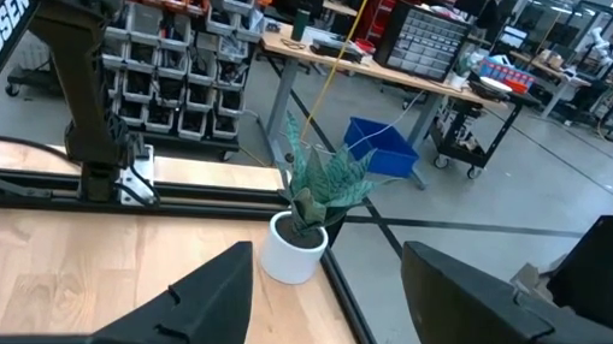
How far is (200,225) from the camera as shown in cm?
65.3

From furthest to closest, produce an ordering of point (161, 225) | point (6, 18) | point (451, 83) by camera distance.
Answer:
point (451, 83) > point (161, 225) > point (6, 18)

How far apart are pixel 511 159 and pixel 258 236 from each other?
13.990ft

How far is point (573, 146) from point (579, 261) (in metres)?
4.172

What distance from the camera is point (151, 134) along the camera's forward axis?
7.402 feet

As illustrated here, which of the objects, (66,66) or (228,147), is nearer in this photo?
(66,66)

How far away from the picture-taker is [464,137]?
3535 mm

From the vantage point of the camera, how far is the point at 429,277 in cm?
8.9

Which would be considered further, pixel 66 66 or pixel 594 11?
pixel 594 11

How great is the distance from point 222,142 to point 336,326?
201.9 cm

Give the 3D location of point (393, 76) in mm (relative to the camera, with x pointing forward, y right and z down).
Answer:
(2458, 530, -588)

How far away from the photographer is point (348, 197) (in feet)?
1.770

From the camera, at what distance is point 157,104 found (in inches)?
84.56

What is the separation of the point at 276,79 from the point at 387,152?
5.454 feet

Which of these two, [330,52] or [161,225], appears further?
[330,52]

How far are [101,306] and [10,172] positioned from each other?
0.953 feet

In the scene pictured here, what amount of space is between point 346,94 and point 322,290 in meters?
3.841

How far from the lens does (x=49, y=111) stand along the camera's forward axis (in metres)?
2.260

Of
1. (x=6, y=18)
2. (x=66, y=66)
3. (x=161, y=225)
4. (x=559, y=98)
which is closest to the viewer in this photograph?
(x=6, y=18)

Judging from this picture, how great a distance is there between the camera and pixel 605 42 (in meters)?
5.368

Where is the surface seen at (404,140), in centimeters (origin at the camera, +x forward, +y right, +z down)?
(312.4, 76.3, -24.8)

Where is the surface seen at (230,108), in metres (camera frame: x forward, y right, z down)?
(2.331, -0.457, -0.376)

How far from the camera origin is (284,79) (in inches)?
108.43
